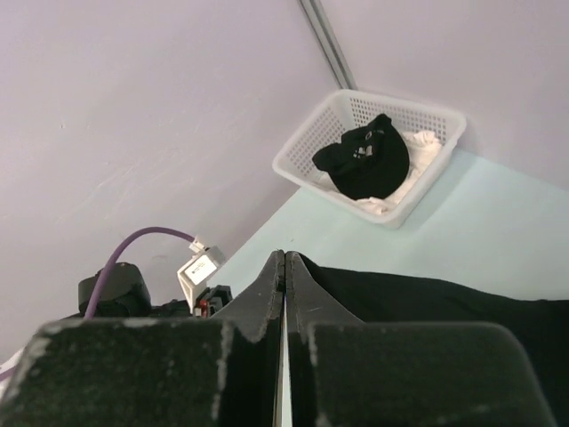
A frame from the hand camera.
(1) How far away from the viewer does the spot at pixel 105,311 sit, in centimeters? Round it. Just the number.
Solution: 37
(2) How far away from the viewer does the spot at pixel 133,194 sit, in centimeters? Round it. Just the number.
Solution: 71
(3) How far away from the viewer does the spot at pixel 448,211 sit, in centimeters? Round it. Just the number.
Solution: 65
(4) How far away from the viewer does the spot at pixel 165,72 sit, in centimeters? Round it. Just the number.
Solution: 63
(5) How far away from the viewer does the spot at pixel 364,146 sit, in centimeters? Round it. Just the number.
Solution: 72
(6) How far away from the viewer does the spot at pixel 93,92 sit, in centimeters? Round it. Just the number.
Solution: 58
